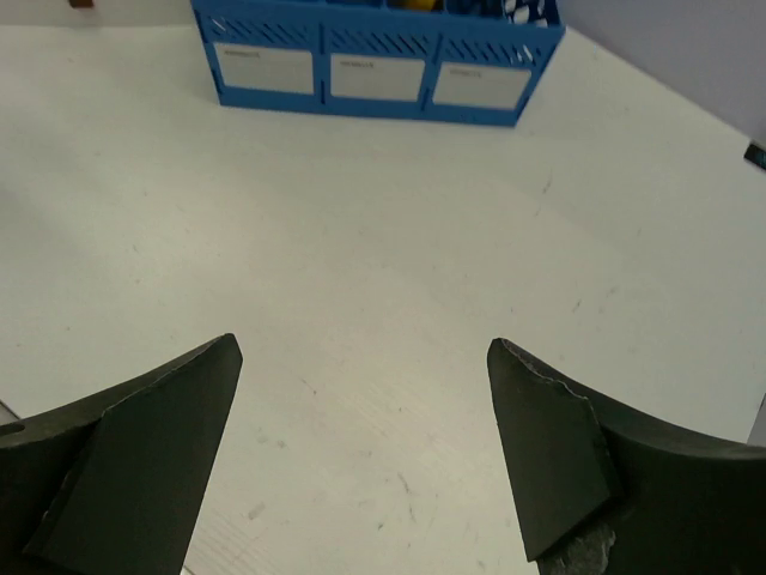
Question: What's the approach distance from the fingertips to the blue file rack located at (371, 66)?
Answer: 0.36 m.

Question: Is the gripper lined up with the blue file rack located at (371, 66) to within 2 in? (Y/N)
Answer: N.

